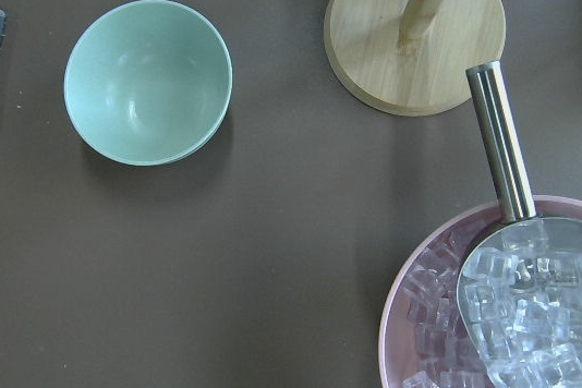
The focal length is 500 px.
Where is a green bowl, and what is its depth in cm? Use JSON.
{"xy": [148, 82], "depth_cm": 44.0}
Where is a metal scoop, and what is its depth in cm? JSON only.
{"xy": [529, 280], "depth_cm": 32.0}
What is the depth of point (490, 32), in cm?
41.8
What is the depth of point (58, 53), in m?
0.463
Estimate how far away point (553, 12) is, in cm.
42.5
